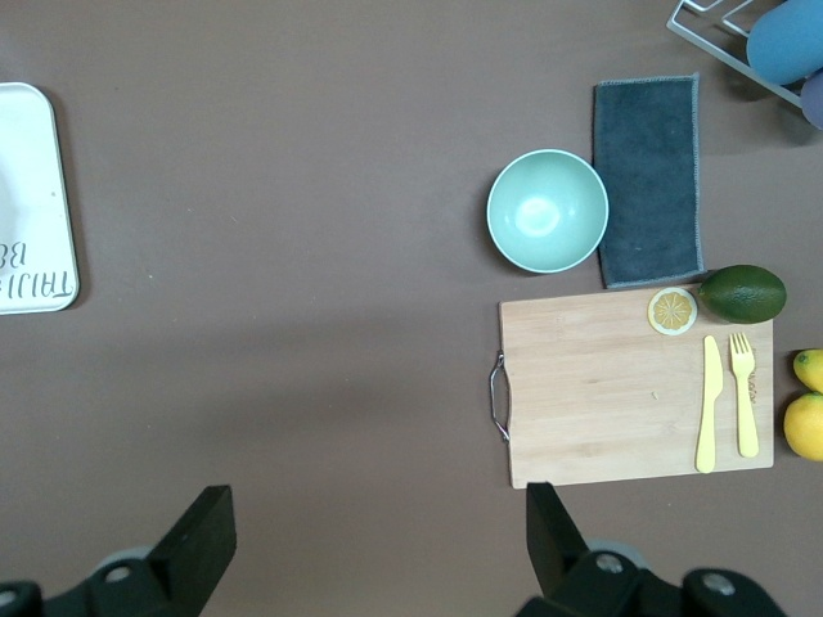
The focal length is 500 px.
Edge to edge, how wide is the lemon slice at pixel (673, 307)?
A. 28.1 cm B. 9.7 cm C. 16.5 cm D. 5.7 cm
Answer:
D
